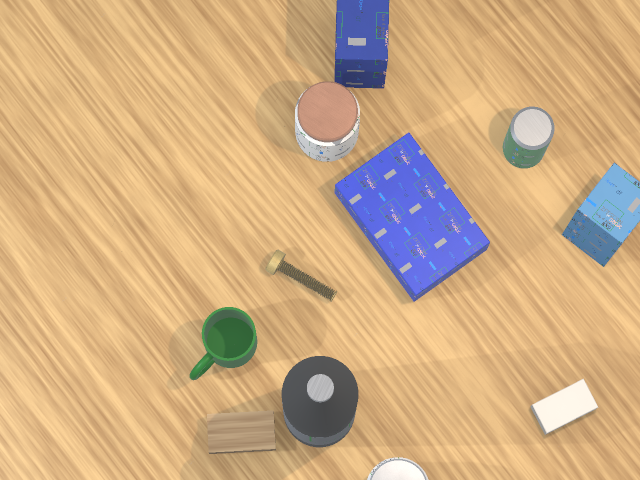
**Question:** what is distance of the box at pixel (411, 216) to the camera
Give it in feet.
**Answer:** 10.5

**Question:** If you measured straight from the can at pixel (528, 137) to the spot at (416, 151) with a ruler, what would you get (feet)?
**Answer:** 0.5

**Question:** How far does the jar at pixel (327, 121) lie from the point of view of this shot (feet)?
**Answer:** 10.3

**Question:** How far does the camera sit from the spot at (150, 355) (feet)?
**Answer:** 10.6

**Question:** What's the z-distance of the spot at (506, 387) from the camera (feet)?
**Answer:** 10.6

